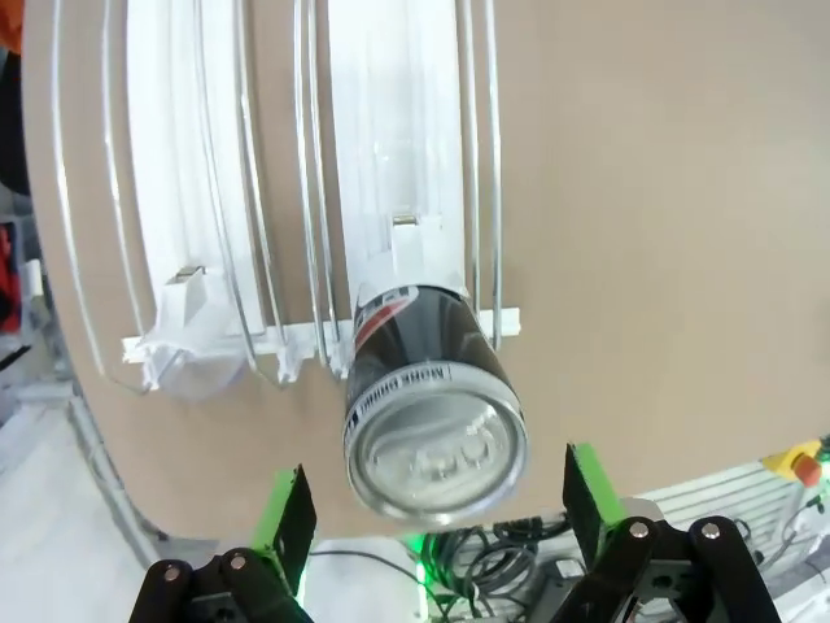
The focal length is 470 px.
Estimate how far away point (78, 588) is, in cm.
109.7
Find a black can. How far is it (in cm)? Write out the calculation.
Location: (433, 435)
Edge pixels: (346, 404), (519, 404)
Size in pixels = 519 - 346 = 173 px
Real size ≈ 5.0 cm
Depth = focal length * real size / size in pixels = 470 * 5.0 / 173 = 13.6 cm
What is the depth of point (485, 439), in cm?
13.2
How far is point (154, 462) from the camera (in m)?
0.300
